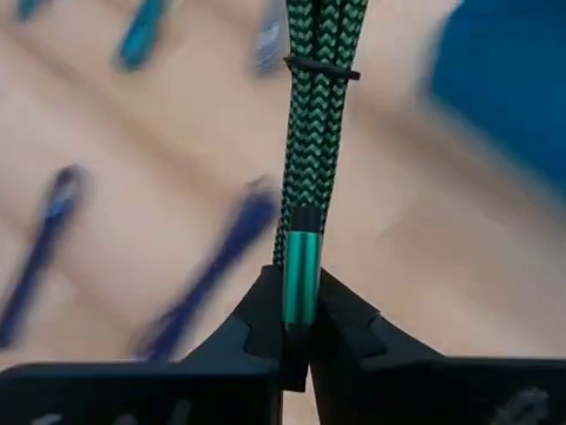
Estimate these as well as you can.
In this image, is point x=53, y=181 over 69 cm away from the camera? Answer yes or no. no
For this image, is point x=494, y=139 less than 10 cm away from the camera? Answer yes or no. no
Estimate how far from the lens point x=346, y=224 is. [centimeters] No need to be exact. around 30 cm
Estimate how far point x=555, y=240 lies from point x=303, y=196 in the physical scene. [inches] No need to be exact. around 11 in
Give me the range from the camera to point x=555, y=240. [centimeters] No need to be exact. around 30 cm
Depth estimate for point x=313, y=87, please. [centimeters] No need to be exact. around 8 cm
